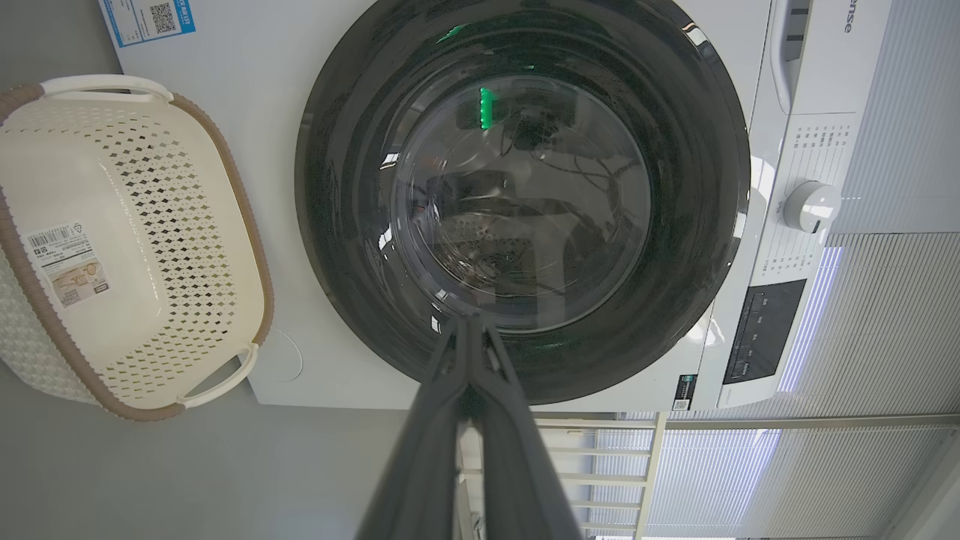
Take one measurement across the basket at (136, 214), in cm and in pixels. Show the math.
Physical size: about 29.1 cm
Edge pixels: (136, 77), (136, 419)
Size in the image = 419 - 77 = 342 px
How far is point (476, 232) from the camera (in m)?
0.429
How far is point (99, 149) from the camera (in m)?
0.369
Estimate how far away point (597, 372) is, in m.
0.426
